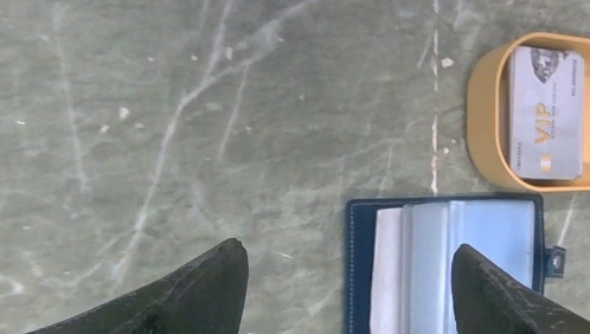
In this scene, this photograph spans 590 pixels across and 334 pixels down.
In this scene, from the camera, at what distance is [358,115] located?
32.8 centimetres

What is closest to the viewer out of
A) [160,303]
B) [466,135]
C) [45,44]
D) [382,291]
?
[160,303]

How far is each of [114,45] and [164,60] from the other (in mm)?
26

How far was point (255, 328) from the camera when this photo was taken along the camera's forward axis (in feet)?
1.024

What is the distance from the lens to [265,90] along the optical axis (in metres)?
0.314

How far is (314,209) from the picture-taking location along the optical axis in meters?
0.320

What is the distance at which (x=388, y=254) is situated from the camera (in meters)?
0.311

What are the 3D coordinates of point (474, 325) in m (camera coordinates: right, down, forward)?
(0.041, 0.036, 0.110)

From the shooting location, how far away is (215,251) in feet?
0.426

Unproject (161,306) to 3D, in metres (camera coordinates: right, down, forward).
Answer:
(-0.024, 0.025, 0.095)

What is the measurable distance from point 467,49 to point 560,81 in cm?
6.7

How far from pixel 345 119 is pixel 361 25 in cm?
6.1

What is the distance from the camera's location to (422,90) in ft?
1.108

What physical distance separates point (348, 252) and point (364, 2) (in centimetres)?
16.0

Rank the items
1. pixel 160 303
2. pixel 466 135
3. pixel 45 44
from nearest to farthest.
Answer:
pixel 160 303, pixel 45 44, pixel 466 135

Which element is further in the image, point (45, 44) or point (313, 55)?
point (313, 55)

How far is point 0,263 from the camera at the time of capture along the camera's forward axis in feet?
0.929

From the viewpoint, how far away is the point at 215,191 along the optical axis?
0.307 meters

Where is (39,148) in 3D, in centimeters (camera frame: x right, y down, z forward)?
(-13.1, -0.9, 28.8)

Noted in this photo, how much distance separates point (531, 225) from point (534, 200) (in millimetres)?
20

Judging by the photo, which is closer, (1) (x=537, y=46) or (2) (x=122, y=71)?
(2) (x=122, y=71)

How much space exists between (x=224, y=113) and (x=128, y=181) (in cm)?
6.5

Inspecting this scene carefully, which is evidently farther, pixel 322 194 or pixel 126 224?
pixel 322 194
